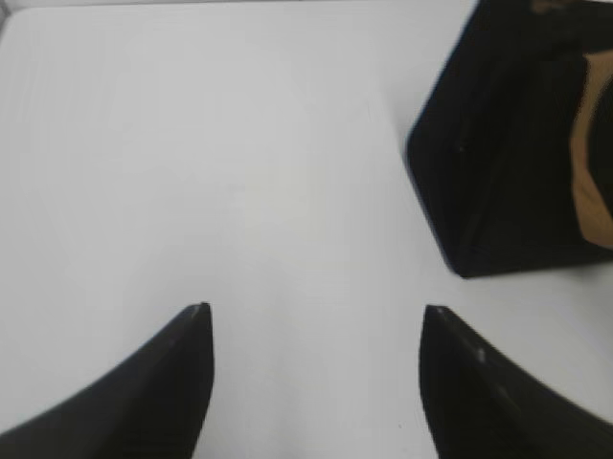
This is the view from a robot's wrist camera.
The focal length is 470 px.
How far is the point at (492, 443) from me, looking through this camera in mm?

77 millimetres

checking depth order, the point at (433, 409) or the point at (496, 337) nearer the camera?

the point at (433, 409)

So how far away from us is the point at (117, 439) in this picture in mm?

65 millimetres

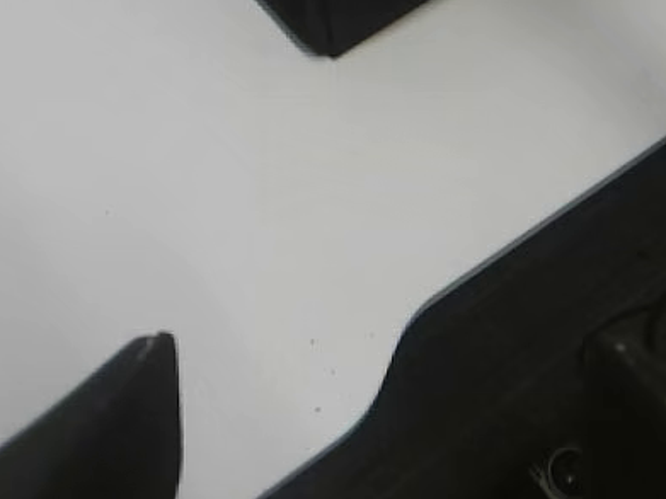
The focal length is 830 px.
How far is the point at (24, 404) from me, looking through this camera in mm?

311 millimetres

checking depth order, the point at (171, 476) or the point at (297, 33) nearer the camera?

the point at (171, 476)

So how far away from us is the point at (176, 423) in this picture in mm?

120 millimetres

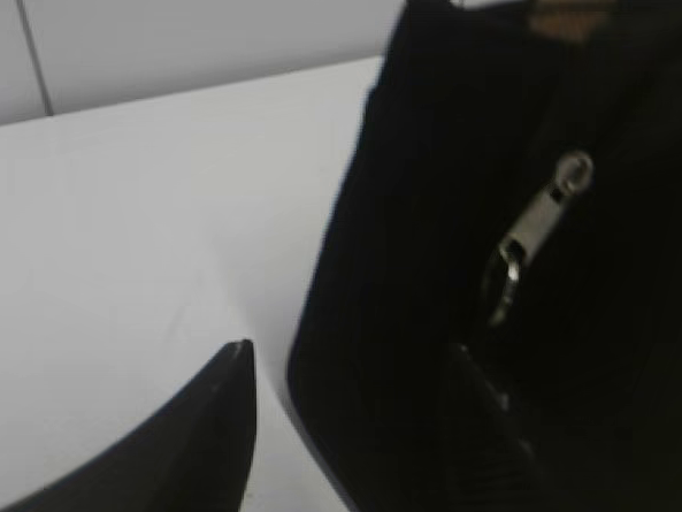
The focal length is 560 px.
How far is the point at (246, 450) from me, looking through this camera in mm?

112 millimetres

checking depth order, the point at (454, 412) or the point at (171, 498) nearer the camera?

the point at (171, 498)

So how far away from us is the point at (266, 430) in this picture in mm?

269 millimetres

